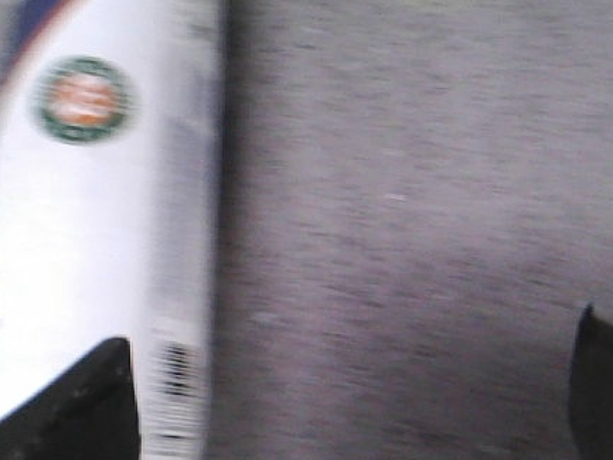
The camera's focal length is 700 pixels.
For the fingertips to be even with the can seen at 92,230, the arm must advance 9.0 cm.
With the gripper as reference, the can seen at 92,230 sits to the left.
